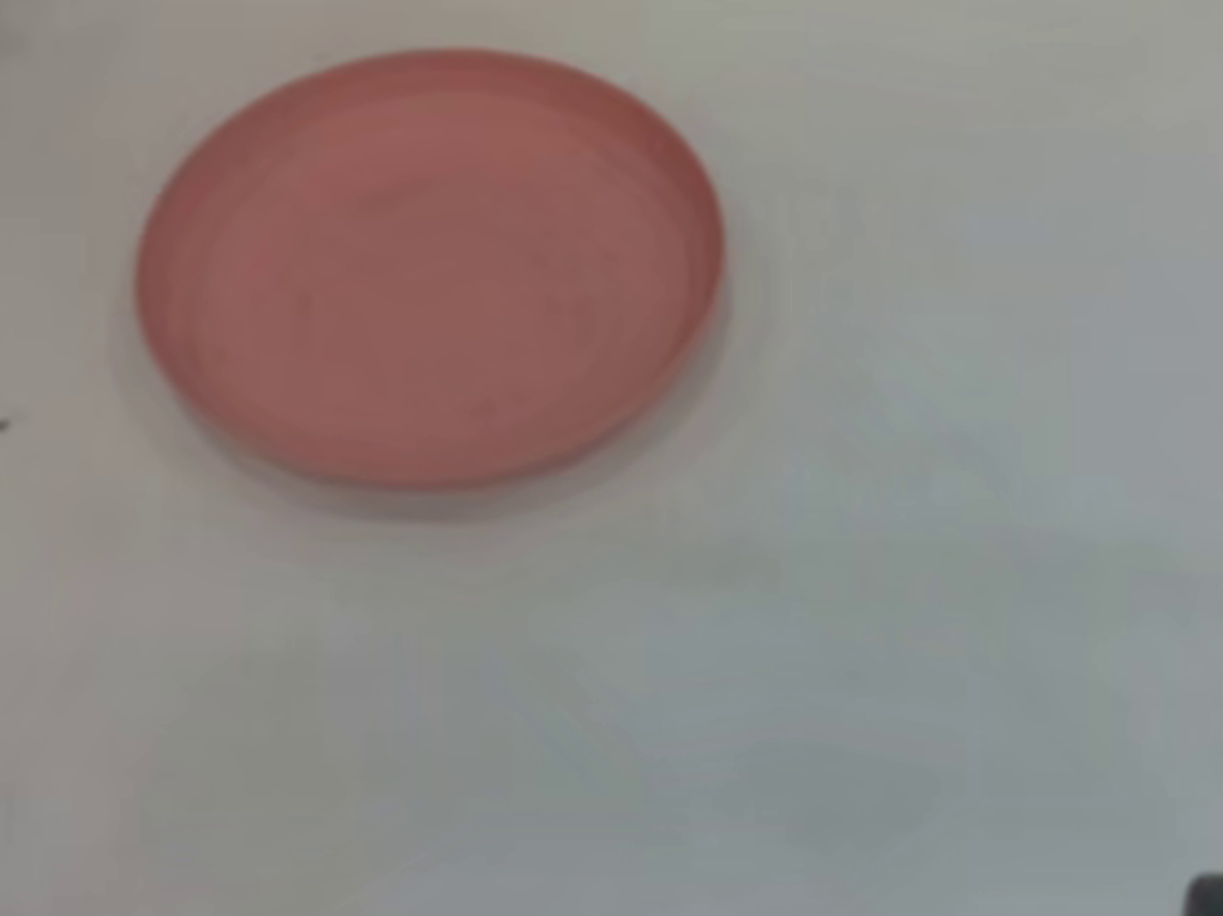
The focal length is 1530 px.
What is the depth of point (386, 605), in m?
0.489
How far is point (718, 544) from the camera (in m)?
0.505
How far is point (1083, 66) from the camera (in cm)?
62.8
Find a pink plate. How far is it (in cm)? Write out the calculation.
Pixel: (429, 270)
Endpoints: (139, 289), (722, 250)
Apparent span = √((722 − 139)² + (289 − 250)²) = 584 px
True span ≈ 20.4 cm
Depth = focal length × true span / apparent span = 1530 × 20.4 / 584 = 53.4 cm
